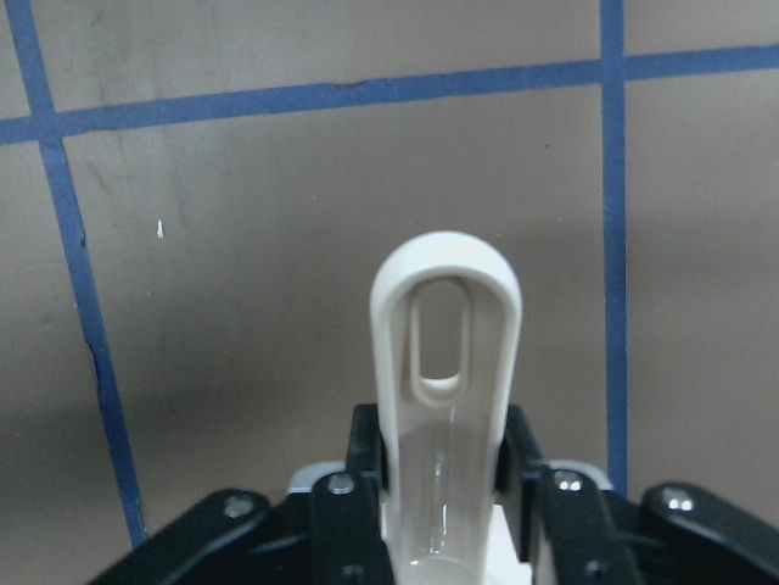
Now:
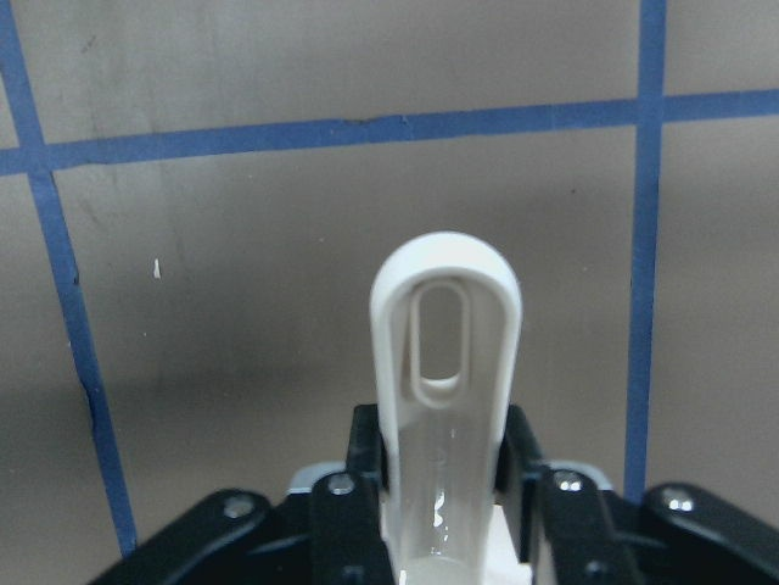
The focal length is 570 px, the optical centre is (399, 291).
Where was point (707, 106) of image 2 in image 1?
[665, 65]
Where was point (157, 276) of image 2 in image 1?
[160, 235]
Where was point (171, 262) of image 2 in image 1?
[173, 222]
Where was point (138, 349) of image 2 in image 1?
[141, 307]
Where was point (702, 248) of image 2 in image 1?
[668, 197]
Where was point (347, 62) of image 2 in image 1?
[335, 31]
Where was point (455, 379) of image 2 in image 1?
moved
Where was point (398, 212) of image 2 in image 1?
[386, 169]
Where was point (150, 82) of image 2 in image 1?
[154, 52]
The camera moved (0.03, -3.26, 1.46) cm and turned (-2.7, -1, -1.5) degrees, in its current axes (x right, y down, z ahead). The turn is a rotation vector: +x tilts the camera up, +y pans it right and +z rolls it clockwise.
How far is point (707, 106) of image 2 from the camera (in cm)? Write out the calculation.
Match in image 1: (665, 65)
Lens distortion: small
With the camera's turn undone = (665, 65) rotated by (2.7, 1, 1.5) degrees = (689, 39)
Disparity in y = 39 - 106 = -67 px
Pixels from centre = 39 - 291 = -252 px
Depth = (focal length * move down - pixels from centre * move ahead) / disparity = (570 * (-3.26) - (-252) * 1.46) / (-67) = (-1858.2 - (-367.92)) / (-67) = -1490.28 / (-67) = 22.2 cm
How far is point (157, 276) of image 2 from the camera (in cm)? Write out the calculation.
Match in image 1: (160, 235)
Lens distortion: small
With the camera's turn undone = (160, 235) rotated by (2.7, 1, 1.5) degrees = (172, 202)
Disparity in y = 202 - 276 = -74 px
Pixels from centre = 202 - 291 = -89 px
Depth = (focal length * move down - pixels from centre * move ahead) / disparity = (570 * (-3.26) - (-89) * 1.46) / (-74) = (-1858.2 - (-129.94)) / (-74) = -1728.26 / (-74) = 23.4 cm
